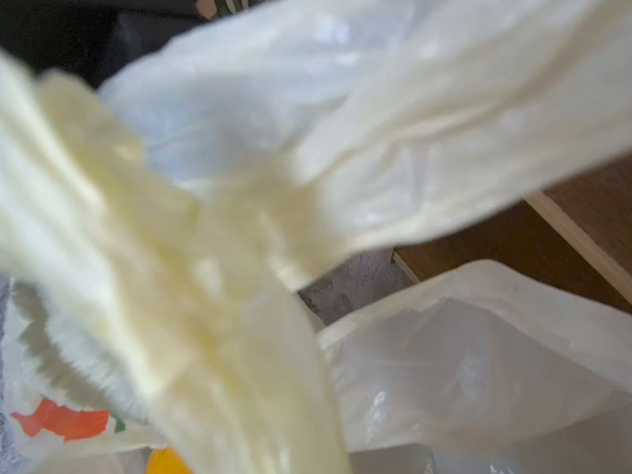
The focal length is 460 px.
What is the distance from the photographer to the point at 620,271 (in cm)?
16.6

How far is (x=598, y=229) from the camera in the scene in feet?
0.57

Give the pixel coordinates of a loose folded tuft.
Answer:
(36, 177)

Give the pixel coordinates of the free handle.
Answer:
(562, 59)

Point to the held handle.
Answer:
(254,417)

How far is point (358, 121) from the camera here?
48 mm

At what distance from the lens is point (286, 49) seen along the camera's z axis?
50 mm

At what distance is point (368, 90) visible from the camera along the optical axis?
47mm

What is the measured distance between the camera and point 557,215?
17.9 cm

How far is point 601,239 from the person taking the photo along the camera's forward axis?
171 mm
